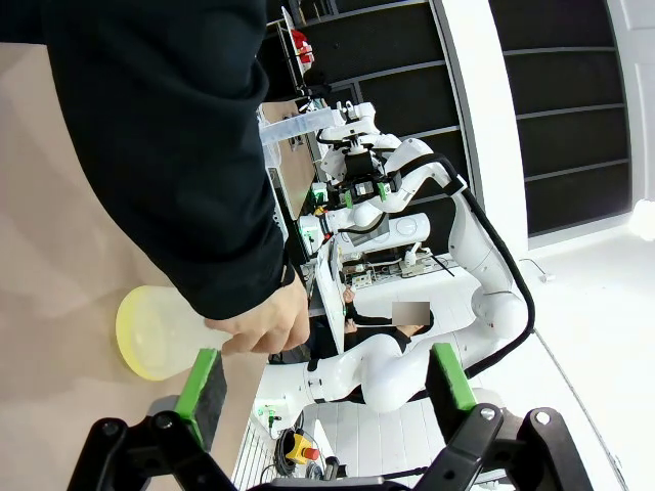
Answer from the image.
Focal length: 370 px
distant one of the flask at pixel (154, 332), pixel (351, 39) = pixel (351, 39)
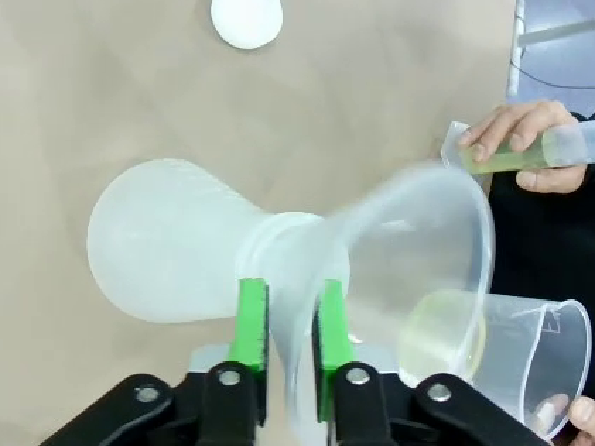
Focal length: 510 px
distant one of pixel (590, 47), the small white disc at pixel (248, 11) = pixel (590, 47)
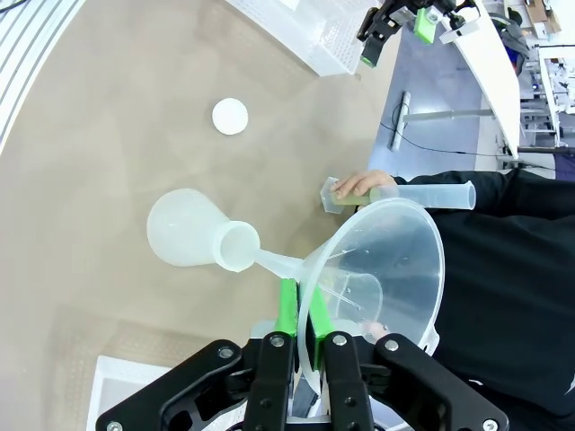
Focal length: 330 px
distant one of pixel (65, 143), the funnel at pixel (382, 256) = pixel (65, 143)
